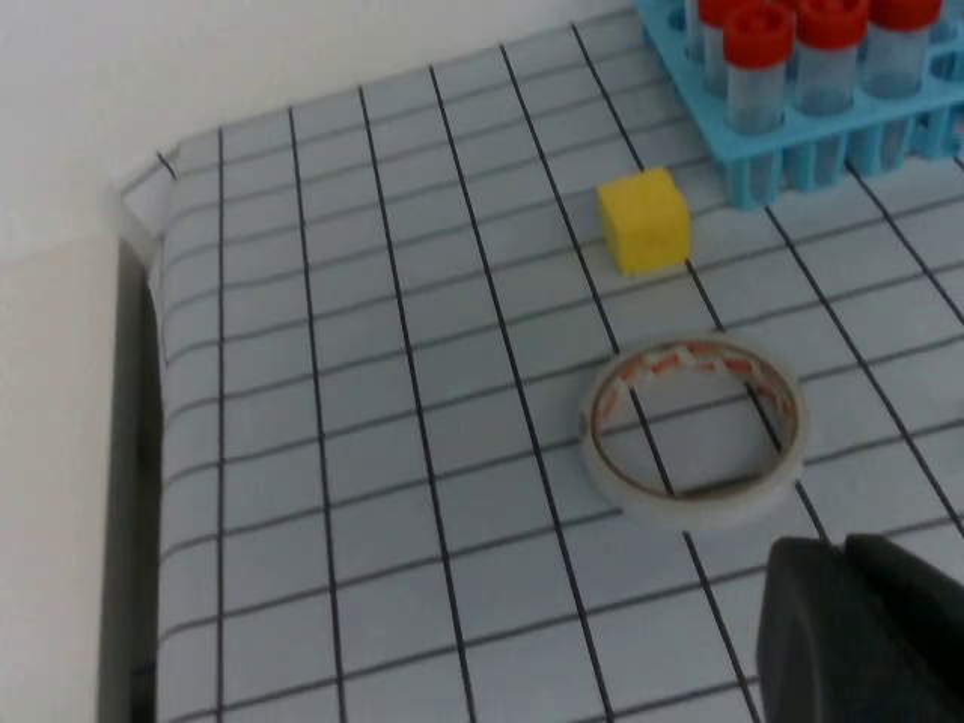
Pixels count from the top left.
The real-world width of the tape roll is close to 0.094 m.
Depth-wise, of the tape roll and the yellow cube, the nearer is the tape roll.
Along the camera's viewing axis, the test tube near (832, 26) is 0.403 m out.
